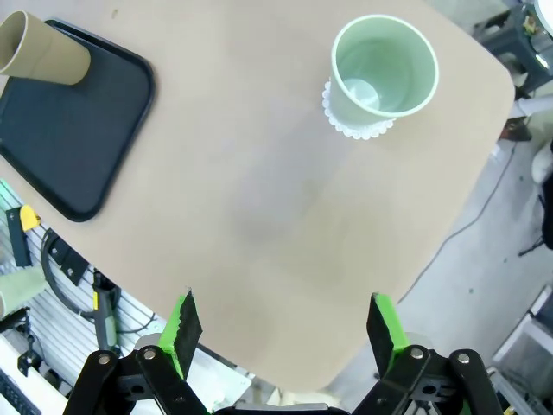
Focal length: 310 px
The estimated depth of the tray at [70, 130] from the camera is 0.396 m.
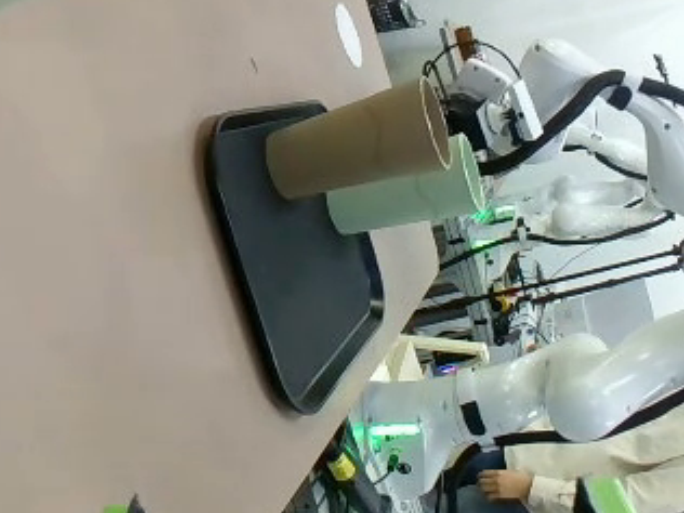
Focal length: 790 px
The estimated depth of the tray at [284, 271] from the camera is 0.691 m.
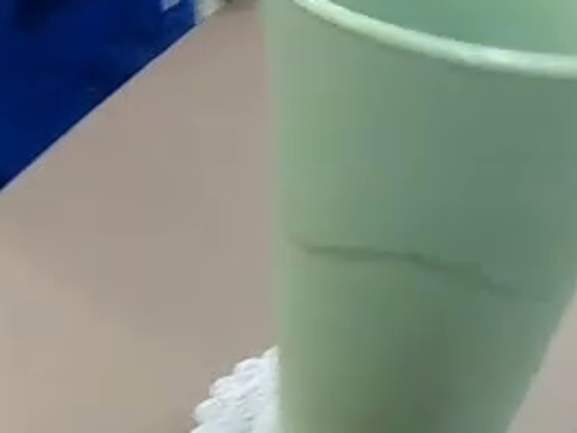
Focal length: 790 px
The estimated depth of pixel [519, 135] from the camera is 0.125 m.
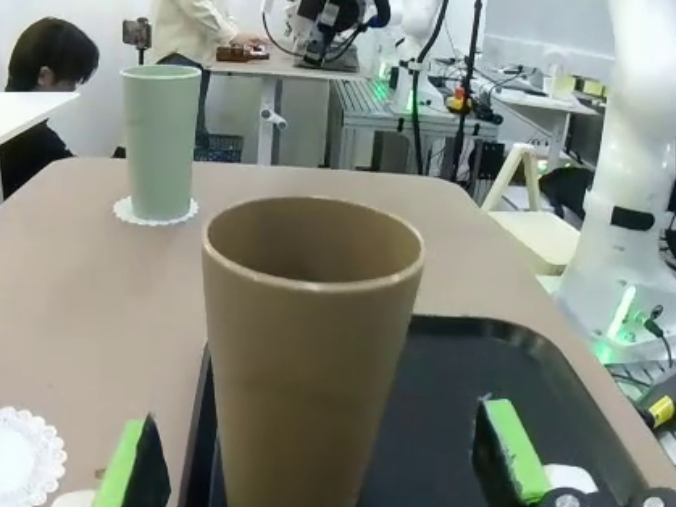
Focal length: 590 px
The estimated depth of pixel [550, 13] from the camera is 1.967 m.
